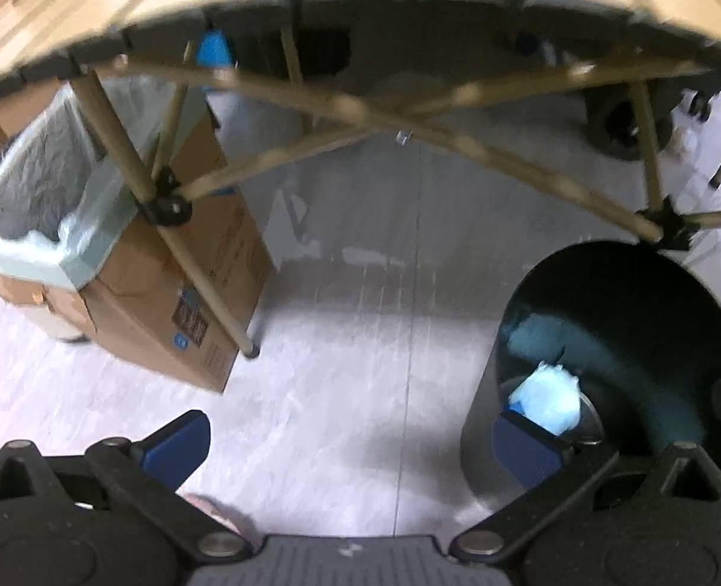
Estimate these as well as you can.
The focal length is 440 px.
Depth to the cardboard box at <186, 290>, please. Give it in inches. Write "skip" for anything that's not in the picture. -> about 17.8 inches
what is distance between the surface at <422, 502> and the surface at <13, 318>
Give it in inches. -> about 32.1 inches
How far do you reckon the pale tiled floor at <356, 324> is from the surface at <624, 13> in inches? Write "skip" for anything that's not in the picture. -> about 21.3 inches
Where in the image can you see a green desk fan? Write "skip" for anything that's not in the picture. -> skip
